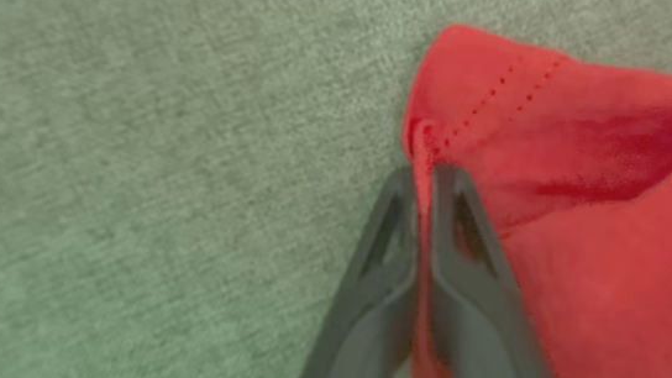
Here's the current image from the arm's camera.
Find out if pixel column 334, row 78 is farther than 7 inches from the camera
no
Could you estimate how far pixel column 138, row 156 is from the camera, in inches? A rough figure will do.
About 4 inches.
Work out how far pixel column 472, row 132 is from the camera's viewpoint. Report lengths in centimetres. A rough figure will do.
The camera is 10 centimetres from pixel column 472, row 132.
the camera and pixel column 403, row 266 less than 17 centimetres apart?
yes
